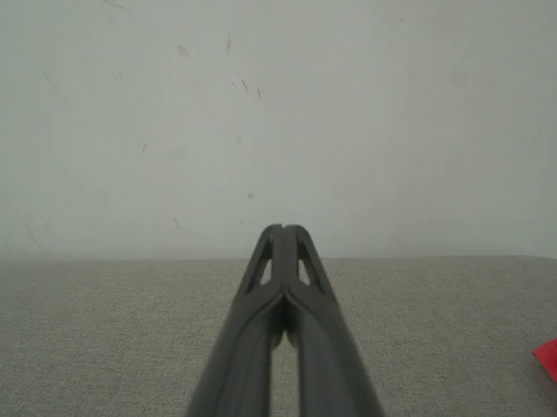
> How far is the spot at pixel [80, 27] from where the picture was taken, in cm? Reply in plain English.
It's 48 cm away.
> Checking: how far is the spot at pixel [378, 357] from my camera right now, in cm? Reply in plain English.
Roughly 31 cm.
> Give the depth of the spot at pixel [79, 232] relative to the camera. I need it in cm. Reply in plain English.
About 65 cm from the camera.
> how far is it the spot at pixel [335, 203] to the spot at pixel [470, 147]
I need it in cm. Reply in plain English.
Just about 21 cm.
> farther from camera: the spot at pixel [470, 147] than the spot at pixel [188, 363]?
yes
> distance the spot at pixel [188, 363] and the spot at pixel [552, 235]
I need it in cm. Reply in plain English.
About 56 cm apart.
